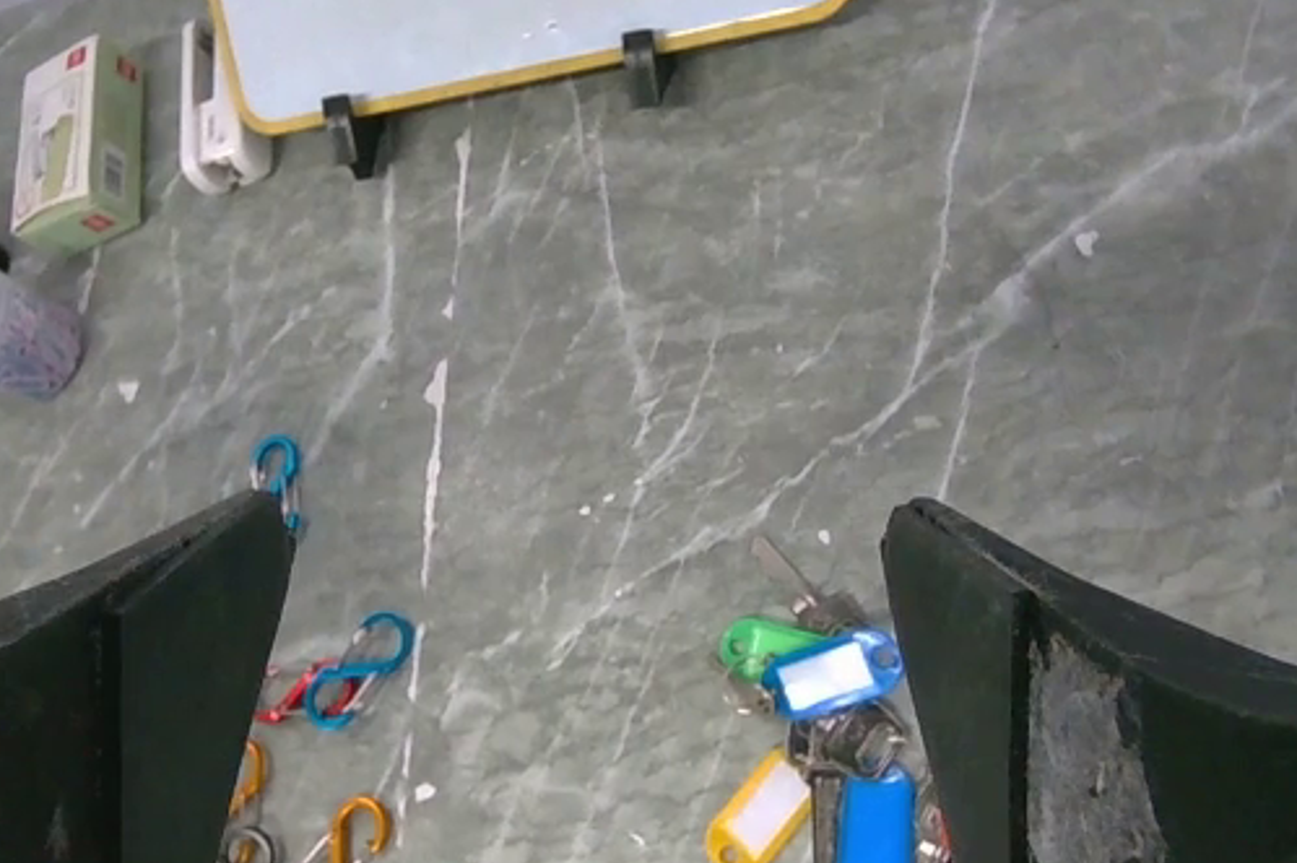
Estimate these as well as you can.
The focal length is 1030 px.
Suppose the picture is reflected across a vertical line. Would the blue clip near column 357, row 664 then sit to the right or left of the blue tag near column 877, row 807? right
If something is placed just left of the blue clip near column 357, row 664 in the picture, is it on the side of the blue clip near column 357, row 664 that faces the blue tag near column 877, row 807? no
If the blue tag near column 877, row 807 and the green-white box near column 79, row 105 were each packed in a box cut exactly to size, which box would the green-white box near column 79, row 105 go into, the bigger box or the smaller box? the bigger box
